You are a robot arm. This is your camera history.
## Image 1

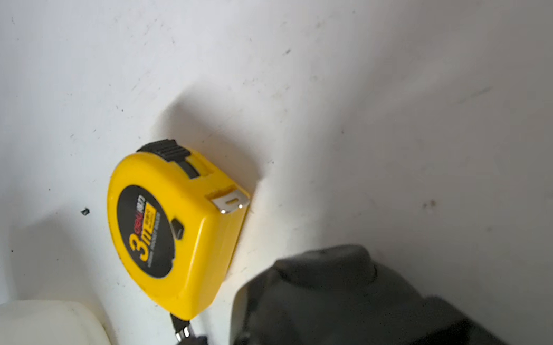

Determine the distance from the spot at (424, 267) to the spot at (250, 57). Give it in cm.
8.5 cm
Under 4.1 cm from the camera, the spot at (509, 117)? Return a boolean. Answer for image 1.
False
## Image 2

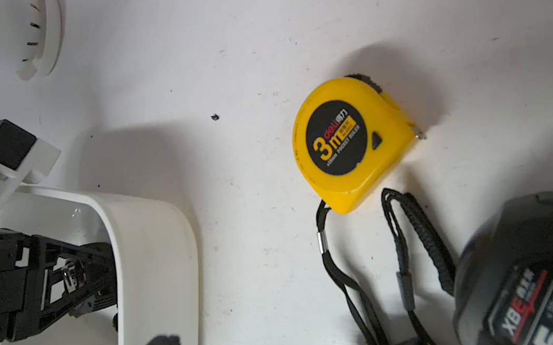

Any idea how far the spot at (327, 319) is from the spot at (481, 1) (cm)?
17.8 cm
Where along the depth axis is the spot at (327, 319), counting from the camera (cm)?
21.2 cm
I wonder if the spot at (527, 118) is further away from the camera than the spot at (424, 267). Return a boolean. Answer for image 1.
False
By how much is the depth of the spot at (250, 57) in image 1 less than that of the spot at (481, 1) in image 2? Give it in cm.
2.2 cm
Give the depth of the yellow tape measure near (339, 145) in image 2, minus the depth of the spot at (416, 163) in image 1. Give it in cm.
8.0 cm
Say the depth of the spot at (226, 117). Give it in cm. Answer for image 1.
14.1 cm
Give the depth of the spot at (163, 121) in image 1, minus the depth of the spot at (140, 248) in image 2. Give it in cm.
-7.7 cm
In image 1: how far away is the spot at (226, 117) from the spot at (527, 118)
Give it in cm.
10.2 cm
